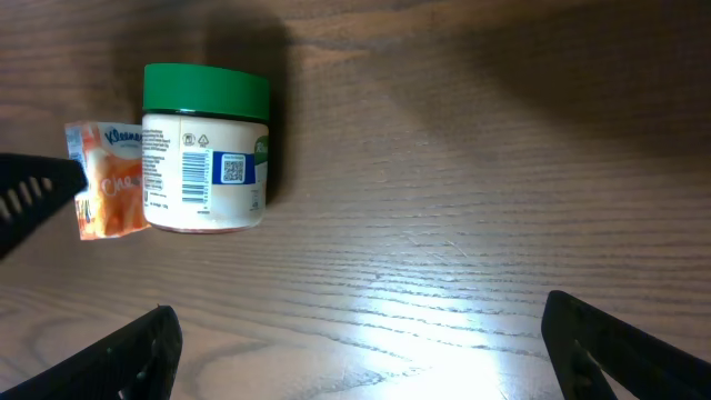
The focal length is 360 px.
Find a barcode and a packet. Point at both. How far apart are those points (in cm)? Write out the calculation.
Barcode: at (196, 160), depth ≈ 17.7 cm
Packet: at (102, 142), depth ≈ 21.3 cm
Difference in the image plane ≈ 7.3 cm
Depth difference = 21.3 - 17.7 = 3.6 cm
Distance = sqrt(difference in the image plane^2 + depth difference^2) = sqrt(7.3^2 + 3.6^2) = 8.1 cm
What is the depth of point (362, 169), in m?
0.212
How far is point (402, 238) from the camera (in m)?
0.208
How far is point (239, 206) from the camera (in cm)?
18.7
